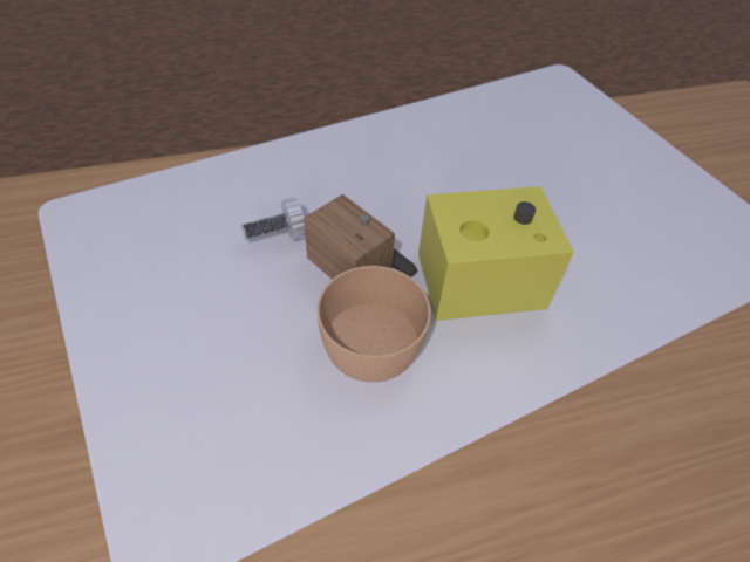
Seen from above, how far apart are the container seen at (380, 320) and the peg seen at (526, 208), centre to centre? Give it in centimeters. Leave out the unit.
14.2
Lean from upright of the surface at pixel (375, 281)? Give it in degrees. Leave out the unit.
5
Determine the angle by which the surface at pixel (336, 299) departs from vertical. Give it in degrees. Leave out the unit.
7
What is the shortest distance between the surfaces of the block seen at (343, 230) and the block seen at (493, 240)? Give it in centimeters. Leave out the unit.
2.9
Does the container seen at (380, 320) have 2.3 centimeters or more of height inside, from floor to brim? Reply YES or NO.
YES
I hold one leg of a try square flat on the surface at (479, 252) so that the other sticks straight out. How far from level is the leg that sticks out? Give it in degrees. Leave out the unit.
90
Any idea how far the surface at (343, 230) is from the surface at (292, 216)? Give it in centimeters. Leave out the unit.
6.2
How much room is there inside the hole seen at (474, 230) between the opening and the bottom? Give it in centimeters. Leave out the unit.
1.0
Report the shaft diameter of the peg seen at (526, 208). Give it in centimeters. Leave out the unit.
1.6
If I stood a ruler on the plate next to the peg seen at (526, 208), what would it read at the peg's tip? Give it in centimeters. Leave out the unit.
1.1
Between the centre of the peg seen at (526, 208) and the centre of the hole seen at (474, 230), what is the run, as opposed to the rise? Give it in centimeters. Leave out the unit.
4.5
